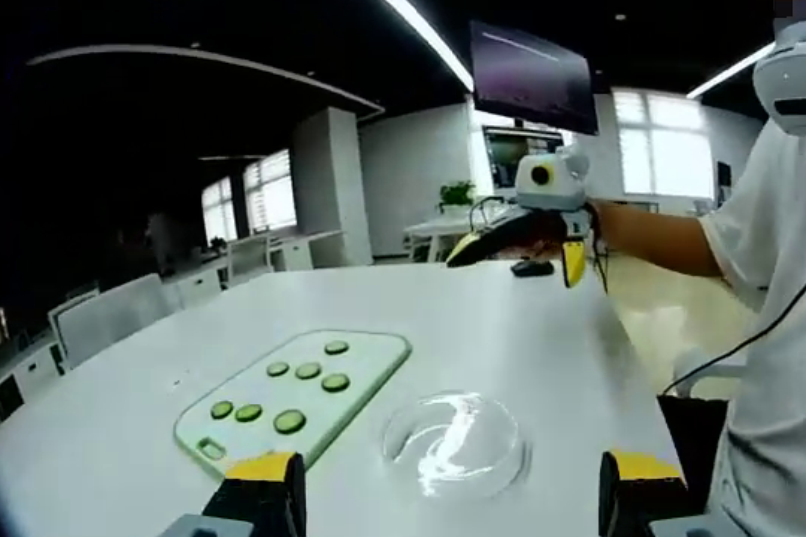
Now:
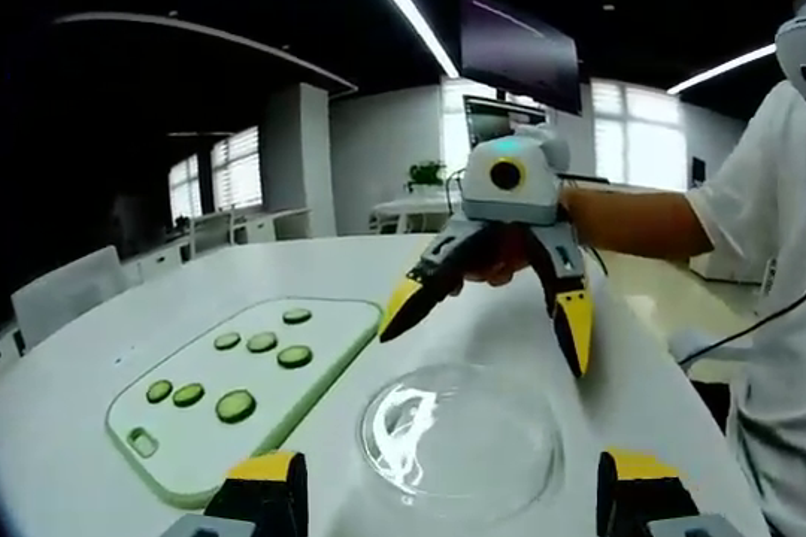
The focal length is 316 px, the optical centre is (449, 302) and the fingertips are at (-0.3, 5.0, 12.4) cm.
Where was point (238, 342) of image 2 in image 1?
[287, 370]
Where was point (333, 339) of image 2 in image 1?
[367, 368]
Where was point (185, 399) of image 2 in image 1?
[246, 416]
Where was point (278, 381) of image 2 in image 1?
[323, 402]
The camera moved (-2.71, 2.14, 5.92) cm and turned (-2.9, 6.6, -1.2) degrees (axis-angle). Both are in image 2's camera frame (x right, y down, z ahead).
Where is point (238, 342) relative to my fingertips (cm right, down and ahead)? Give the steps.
Match in image 1: (287, 370)
Lens distortion: too large to triangulate
Depth by eye ≈ 26.0 cm
Right of the camera ≈ -20.9 cm
Down from the camera ≈ 4.0 cm
Offset = (right, down, depth) - fingertips = (-20.9, 4.0, 26.0) - (-0.3, 5.0, 12.4) = (-20.6, -1.0, 13.6) cm
Between the fingers? no
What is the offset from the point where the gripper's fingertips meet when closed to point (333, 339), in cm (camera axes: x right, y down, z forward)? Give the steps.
Match in image 1: (367, 368)
Lens distortion: too large to triangulate
Depth by eye ≈ 26.9 cm
Right of the camera ≈ -10.4 cm
Down from the camera ≈ 3.3 cm
Offset = (right, down, depth) - fingertips = (-10.4, 3.3, 26.9) - (-0.3, 5.0, 12.4) = (-10.1, -1.7, 14.5) cm
Between the fingers? no
